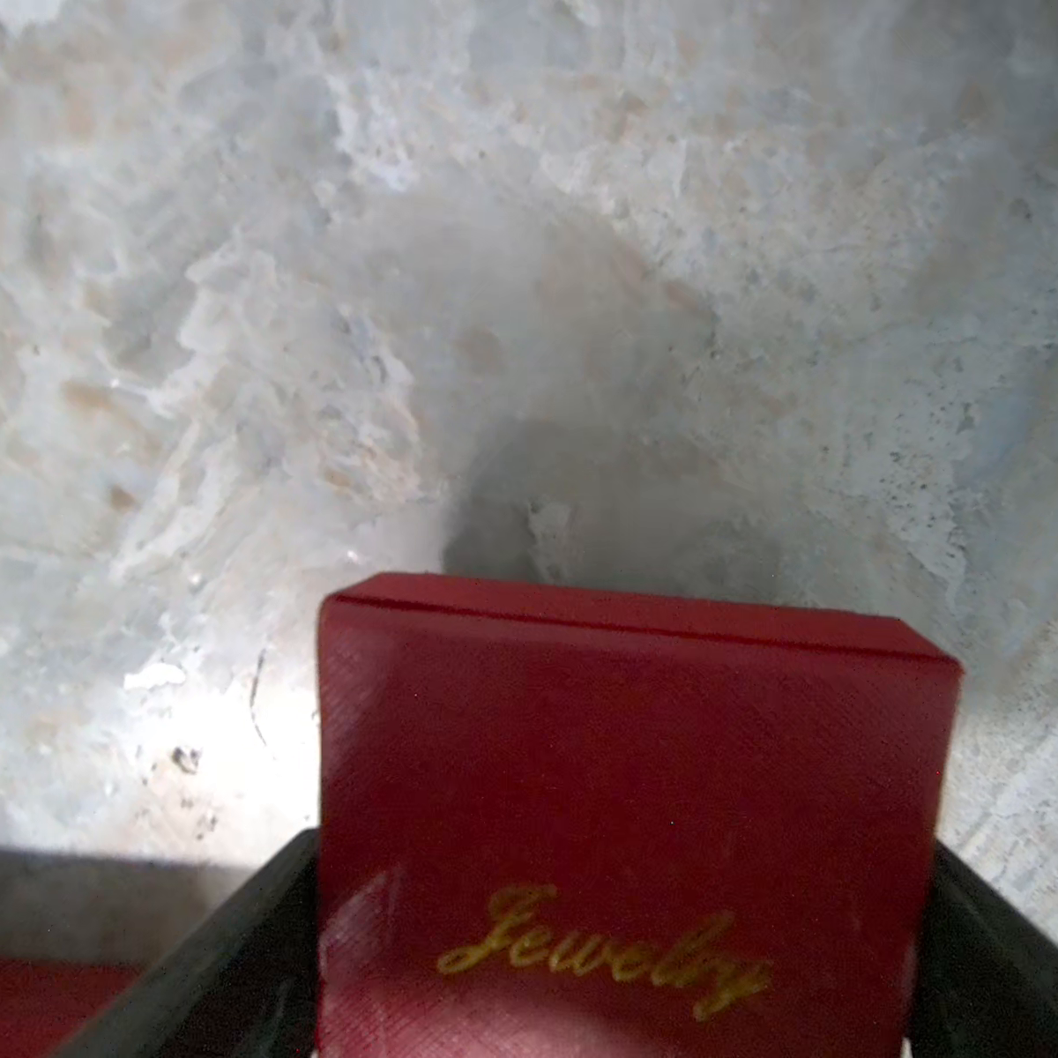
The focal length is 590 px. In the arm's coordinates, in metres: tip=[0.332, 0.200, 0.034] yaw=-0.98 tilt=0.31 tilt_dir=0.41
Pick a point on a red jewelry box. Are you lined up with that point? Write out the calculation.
Red jewelry box: at (636, 778)
Spot straight below the gripper: (602, 862)
Error right in the image ≈ 0.003 m
Error up in the image ≈ 0.023 m
Image right, in the arm's axes = (cos(yaw), sin(yaw)) = (cos(-0.98), sin(-0.98)) = (0.557, -0.830)
Image up, in the arm's axes = (-sin(yaw), cos(yaw)) = (0.830, 0.557)
Move = error right × image right + error up × image up = 0.003 × (0.557, -0.830) + 0.023 × (0.830, 0.557) = (0.021, 0.010) m
Goal = tip + move = (0.332, 0.200) + (0.021, 0.010) = (0.353, 0.210) m
Distance to move = √(0.021² + 0.010²) = 0.023 m
Lined up (within 0.02 m)? 0.023 ≥ 0.02, so no
